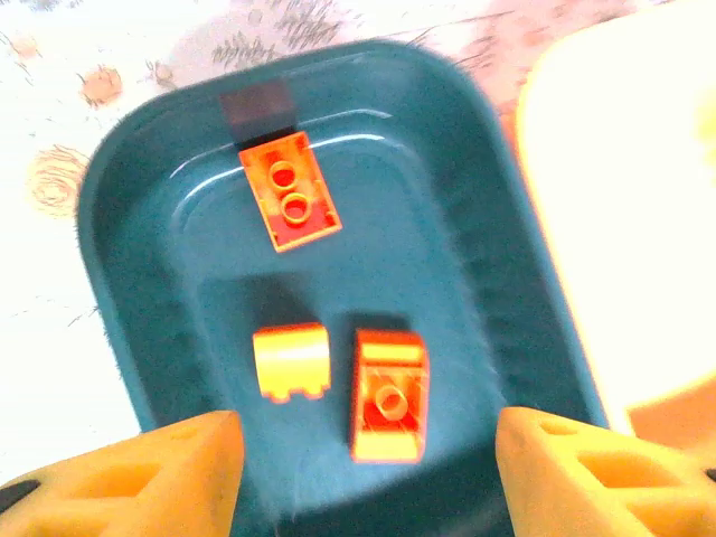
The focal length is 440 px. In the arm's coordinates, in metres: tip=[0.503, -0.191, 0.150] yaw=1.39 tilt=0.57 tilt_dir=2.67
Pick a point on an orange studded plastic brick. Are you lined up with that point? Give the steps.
Orange studded plastic brick: pixel (289, 192)
Spot straight below the gripper: (327, 366)
Offset right in the picture ≈ -0.017 m
Offset up in the picture ≈ 0.080 m
Picture right, in the arm's axes = (cos(yaw), sin(yaw)) = (cos(1.39), sin(1.39)) = (0.180, 0.984)
Picture up, in the arm's axes = (-sin(yaw), cos(yaw)) = (-0.984, 0.180)
Move = offset right × picture right + offset up × picture up = -0.017 × (0.180, 0.984) + 0.080 × (-0.984, 0.180) = (-0.082, -0.002) m
New position = tip + move = (0.503, -0.191) + (-0.082, -0.002) = (0.421, -0.193) m
Length of the move = √((-0.082)² + (-0.002)²) = 0.082 m
Lined up (within 0.02 m)? 0.082 ≥ 0.02, so no
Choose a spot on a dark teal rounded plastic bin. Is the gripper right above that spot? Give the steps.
Dark teal rounded plastic bin: pixel (123, 280)
Spot straight below the gripper: (327, 366)
Offset right in the picture ≈ -0.077 m
Offset up in the picture ≈ 0.037 m
Picture right, in the arm's axes = (cos(yaw), sin(yaw)) = (cos(1.39), sin(1.39)) = (0.180, 0.984)
Picture up, in the arm's axes = (-sin(yaw), cos(yaw)) = (-0.984, 0.180)
Move = offset right × picture right + offset up × picture up = -0.077 × (0.180, 0.984) + 0.037 × (-0.984, 0.180) = (-0.050, -0.069) m
New position = tip + move = (0.503, -0.191) + (-0.050, -0.069) = (0.453, -0.260) m
Length of the move = √((-0.050)² + (-0.069)²) = 0.085 m
Lined up (within 0.02 m)? 0.085 ≥ 0.02, so no
